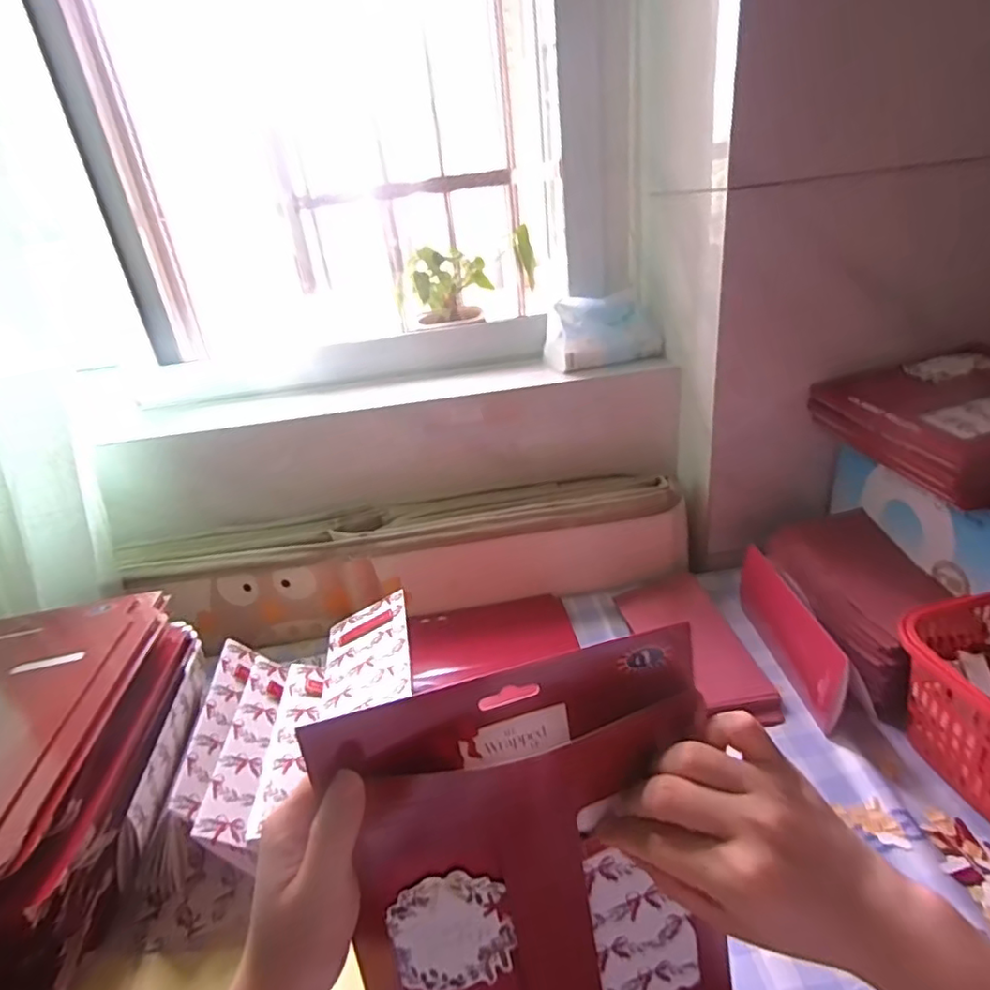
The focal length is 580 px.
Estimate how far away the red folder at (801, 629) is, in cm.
54.1
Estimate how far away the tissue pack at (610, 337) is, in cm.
73.8
